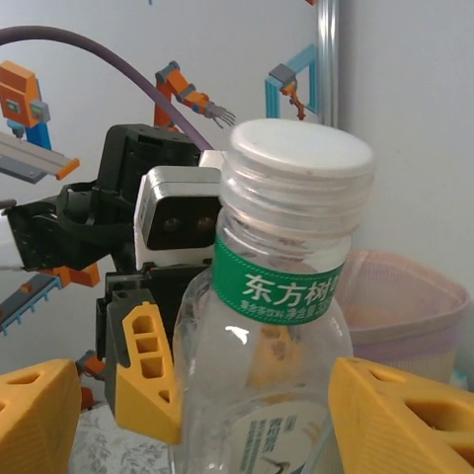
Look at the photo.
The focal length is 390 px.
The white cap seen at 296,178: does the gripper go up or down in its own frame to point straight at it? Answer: up
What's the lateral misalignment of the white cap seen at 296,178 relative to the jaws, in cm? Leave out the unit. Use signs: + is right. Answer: +2.2
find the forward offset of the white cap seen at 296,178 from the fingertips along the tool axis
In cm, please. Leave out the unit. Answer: 1.9
